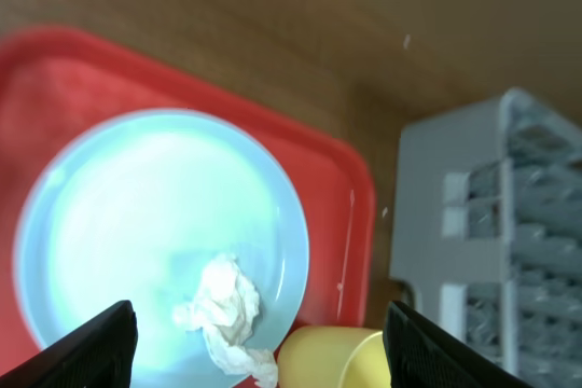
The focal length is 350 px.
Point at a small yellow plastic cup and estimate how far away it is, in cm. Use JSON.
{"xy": [331, 357], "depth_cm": 20.4}
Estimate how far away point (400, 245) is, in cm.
32.6
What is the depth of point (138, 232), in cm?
22.9
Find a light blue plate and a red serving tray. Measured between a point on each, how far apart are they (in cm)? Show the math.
Light blue plate: at (163, 192), depth ≈ 24.0 cm
Red serving tray: at (55, 81), depth ≈ 22.4 cm
Difference across the image ≈ 9.7 cm
Depth difference = 24.0 - 22.4 = 1.6 cm
Total distance = sqrt(difference across the image^2 + depth difference^2) = sqrt(9.7^2 + 1.6^2) = 9.8 cm
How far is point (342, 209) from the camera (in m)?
0.31
